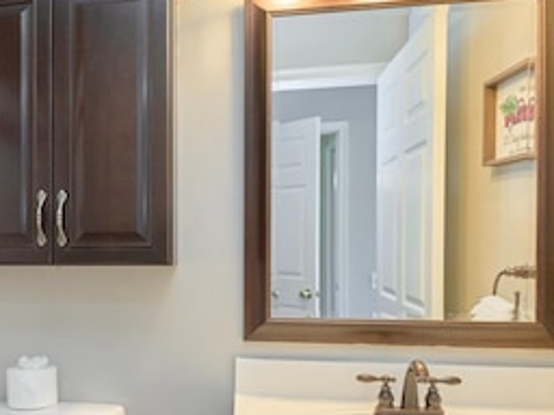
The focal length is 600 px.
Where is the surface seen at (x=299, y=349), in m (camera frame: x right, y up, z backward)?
(0.05, -0.36, -1.56)

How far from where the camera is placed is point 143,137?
1.43m

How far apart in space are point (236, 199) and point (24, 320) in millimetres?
668

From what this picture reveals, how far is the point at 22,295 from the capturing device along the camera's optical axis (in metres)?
1.54

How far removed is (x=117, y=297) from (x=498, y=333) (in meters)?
0.93

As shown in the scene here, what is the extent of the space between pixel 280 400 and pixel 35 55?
41.1 inches

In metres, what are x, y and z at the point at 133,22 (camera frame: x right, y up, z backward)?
(-0.35, 0.44, -1.44)

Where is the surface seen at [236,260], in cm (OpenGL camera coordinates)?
(-11, -14, -157)

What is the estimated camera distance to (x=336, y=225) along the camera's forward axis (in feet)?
5.23

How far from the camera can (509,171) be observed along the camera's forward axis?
64.0 inches

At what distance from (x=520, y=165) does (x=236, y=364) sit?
822mm

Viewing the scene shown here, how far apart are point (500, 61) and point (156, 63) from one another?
827 mm

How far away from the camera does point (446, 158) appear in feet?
5.31

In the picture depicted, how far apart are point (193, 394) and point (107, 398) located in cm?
23

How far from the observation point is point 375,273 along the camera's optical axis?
1.59 m

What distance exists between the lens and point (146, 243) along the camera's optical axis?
141 centimetres

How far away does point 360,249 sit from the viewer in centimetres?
160

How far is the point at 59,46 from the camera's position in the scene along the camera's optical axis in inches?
56.1
